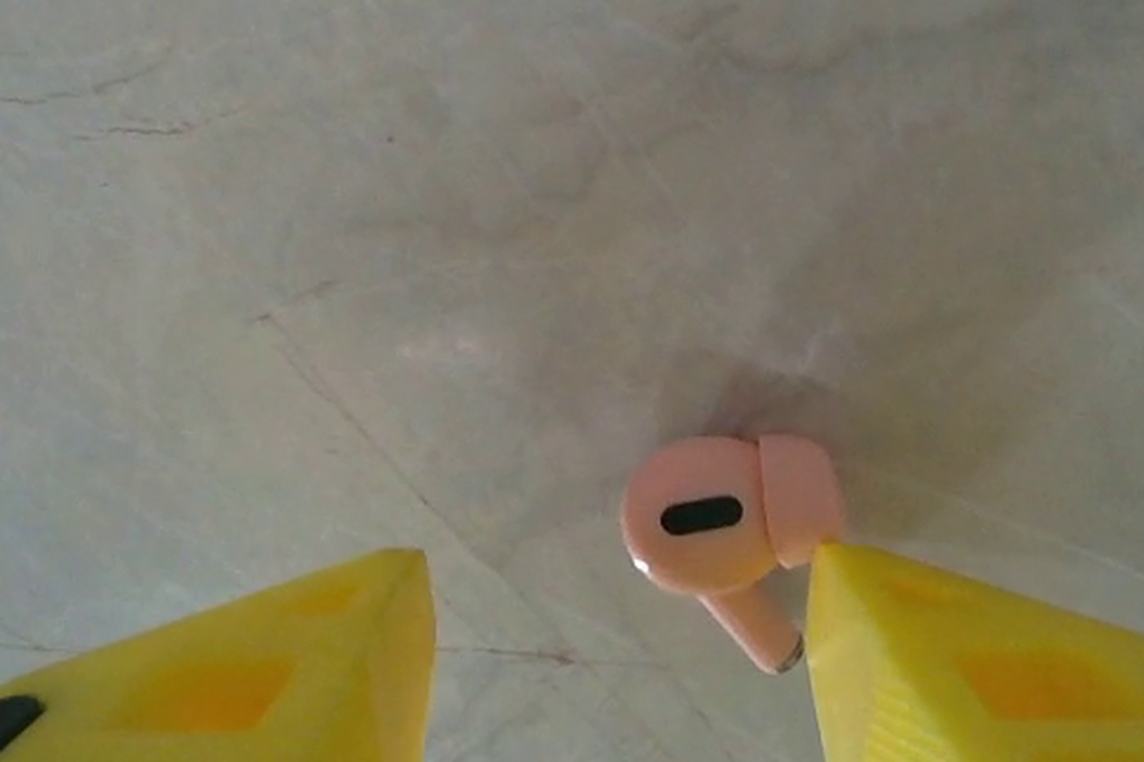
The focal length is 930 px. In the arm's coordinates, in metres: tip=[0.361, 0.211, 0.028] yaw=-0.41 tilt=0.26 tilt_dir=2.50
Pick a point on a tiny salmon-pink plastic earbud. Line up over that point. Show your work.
Tiny salmon-pink plastic earbud: at (720, 508)
Going straight down, the gripper lands at: (626, 568)
Gap right in the image ≈ 0.009 m
Gap up in the image ≈ 0.008 m
Image right, in the arm's axes = (cos(yaw), sin(yaw)) = (cos(-0.41), sin(-0.41)) = (0.917, -0.399)
Image up, in the arm's axes = (-sin(yaw), cos(yaw)) = (0.399, 0.917)
Move = gap right · image right + gap up · image up = 0.009 · (0.917, -0.399) + 0.008 · (0.399, 0.917) = (0.011, 0.004) m
Goal = tip + move = (0.361, 0.211) + (0.011, 0.004) = (0.372, 0.215) m
Length of the move = √(0.011² + 0.004²) = 0.012 m
Lined up before moving (within 0.02 m)? 0.012 < 0.02, so yes
